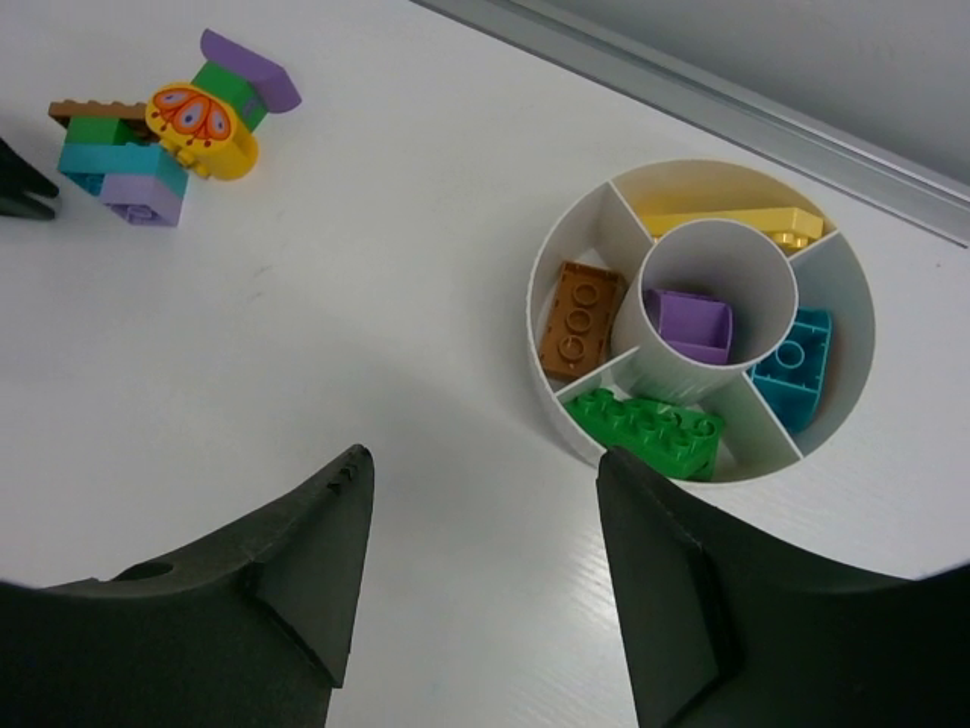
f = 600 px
To put the green brick near (214,79) at the image centre by turning the camera, should the camera turn left or right?
Answer: left
Suppose a camera move to centre the green brick near (214,79) is too small. Which side of centre will the green brick near (214,79) still be on, left or right?
Answer: left
With y measured upward from the image's bottom edge, is the y of the green brick near (214,79) less than the y of the purple brick near (140,197)?
Answer: no
